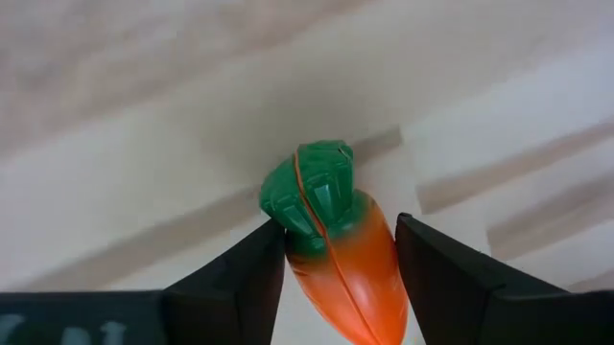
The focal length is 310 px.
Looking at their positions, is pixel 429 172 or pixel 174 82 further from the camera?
pixel 429 172

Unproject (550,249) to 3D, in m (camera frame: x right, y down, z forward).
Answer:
(0.120, 0.037, 0.153)

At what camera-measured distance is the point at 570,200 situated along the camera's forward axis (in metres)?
0.144

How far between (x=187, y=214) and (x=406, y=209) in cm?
9.1

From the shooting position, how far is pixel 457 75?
0.379ft

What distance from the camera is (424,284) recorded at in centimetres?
8.3

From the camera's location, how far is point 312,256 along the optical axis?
97 mm

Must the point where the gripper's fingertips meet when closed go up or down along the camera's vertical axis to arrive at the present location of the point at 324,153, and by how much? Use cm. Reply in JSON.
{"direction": "up", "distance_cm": 2.6}

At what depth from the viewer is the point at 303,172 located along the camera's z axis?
3.68 inches

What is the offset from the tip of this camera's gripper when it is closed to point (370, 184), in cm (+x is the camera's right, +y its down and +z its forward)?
(1.5, -1.6, 1.8)

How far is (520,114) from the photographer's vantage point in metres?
0.125

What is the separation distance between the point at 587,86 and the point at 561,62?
1.7cm

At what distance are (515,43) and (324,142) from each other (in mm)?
81

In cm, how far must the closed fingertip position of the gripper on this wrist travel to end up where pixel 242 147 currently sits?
4.7

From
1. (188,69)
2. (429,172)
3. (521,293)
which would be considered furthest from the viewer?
(429,172)

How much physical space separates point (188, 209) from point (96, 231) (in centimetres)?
3.7

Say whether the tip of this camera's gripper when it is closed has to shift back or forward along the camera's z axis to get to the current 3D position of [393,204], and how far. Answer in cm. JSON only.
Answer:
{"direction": "forward", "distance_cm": 2.3}

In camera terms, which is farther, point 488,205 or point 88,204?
point 488,205

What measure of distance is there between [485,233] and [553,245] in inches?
1.57

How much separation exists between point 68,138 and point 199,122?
0.148 feet

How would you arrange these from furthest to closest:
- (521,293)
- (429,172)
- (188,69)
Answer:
(429,172) → (188,69) → (521,293)

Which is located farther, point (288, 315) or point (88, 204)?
point (288, 315)

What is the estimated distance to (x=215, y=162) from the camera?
0.383ft

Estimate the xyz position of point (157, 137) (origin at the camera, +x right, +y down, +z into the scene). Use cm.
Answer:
(-5.4, -1.4, 11.1)

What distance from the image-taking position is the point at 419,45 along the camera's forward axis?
11.0 cm

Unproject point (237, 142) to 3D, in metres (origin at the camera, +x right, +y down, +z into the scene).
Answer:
(-0.027, -0.012, 0.115)

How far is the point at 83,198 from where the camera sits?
116 millimetres
